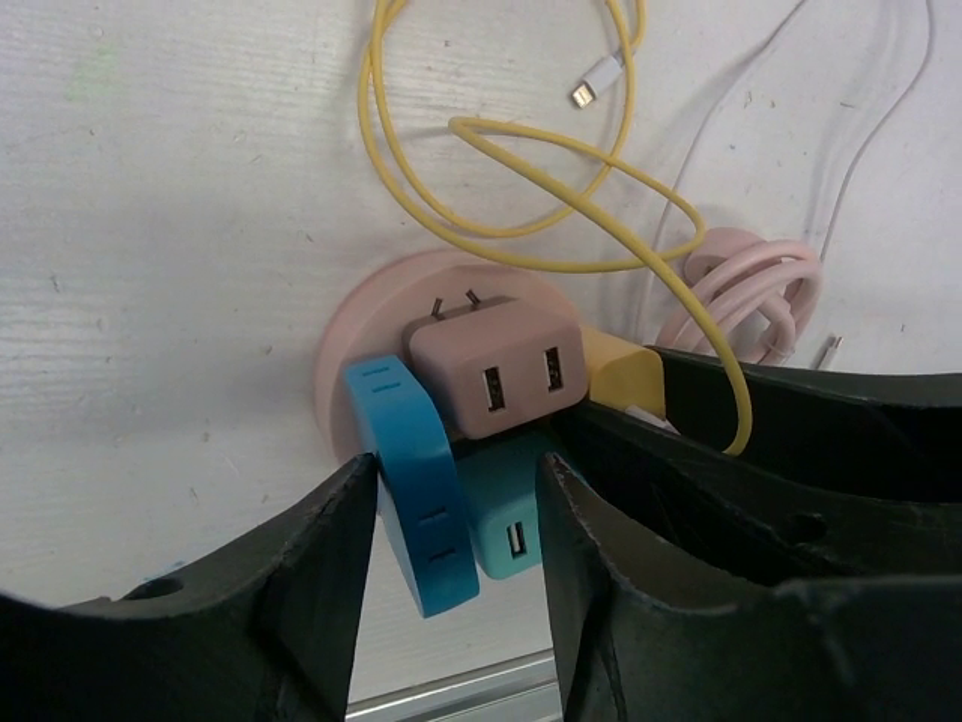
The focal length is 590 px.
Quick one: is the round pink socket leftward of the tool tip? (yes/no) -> Yes.
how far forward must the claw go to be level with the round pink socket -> 4.8 cm.
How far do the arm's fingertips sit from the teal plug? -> 2.9 cm.
